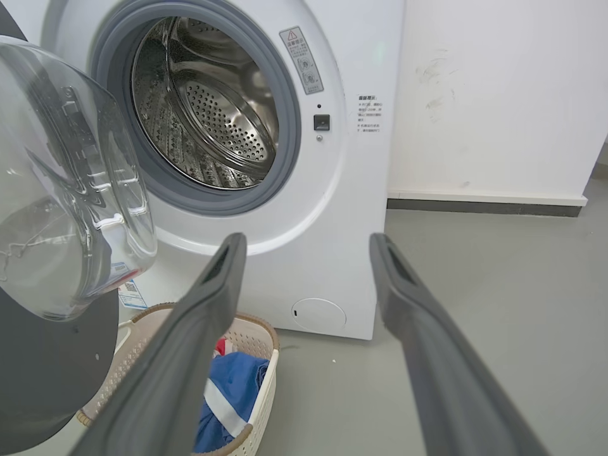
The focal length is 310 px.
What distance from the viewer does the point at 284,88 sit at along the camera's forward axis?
1.386ft

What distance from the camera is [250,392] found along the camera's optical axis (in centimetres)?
50.4

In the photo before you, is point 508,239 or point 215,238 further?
point 508,239

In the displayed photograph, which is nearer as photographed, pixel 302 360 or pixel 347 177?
pixel 347 177

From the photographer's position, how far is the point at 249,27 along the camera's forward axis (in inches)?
15.26

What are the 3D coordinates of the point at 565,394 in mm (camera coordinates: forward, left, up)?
(574, -492, -313)

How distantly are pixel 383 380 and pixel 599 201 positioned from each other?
109.3cm

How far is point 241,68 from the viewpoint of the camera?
77.5 centimetres

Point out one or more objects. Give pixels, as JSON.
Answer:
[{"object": "clear glass bowl", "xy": [26, 171]}]

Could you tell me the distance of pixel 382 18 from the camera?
1.121 feet

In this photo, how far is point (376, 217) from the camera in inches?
19.16

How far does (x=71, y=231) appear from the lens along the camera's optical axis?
0.855ft

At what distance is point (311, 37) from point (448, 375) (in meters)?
0.412

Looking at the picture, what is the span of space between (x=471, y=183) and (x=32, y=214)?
1.116 meters

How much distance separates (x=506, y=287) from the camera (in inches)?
31.54

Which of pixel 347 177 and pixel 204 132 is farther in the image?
pixel 204 132

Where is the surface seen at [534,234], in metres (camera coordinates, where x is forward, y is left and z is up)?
(0.973, -0.721, -0.019)

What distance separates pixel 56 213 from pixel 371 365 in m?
0.605
